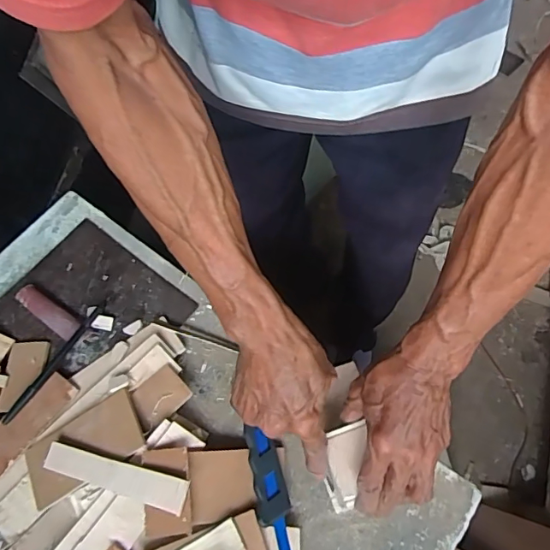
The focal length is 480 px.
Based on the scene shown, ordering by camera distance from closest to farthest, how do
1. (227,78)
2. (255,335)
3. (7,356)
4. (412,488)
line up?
(255,335) < (412,488) < (227,78) < (7,356)

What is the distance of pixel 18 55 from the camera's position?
2.466ft

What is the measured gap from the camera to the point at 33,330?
1.738 ft

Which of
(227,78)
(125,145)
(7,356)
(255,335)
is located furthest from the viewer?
(7,356)

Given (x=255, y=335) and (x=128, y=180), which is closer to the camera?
(x=128, y=180)

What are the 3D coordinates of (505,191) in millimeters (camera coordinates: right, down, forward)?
(143, -52, 296)

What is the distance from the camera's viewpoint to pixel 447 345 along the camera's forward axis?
36.4 cm

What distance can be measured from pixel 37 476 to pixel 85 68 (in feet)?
1.21

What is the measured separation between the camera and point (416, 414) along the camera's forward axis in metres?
0.38

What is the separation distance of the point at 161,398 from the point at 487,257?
0.33 m

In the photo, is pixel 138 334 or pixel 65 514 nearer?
pixel 65 514

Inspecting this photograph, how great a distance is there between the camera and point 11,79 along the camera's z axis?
762 mm

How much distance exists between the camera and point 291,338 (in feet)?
1.21

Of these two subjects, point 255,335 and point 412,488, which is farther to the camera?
point 412,488

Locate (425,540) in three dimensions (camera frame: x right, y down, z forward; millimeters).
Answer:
(137, 241, 437)

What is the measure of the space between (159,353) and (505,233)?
344mm

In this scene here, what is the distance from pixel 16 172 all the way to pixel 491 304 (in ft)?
2.57

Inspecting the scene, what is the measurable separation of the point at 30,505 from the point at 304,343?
307 millimetres

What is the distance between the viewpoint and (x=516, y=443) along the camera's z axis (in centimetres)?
99.9

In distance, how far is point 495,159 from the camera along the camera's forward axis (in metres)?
0.30

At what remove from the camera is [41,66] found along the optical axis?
2.545 ft

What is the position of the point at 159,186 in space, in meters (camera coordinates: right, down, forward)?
(-0.073, -0.057, 0.308)
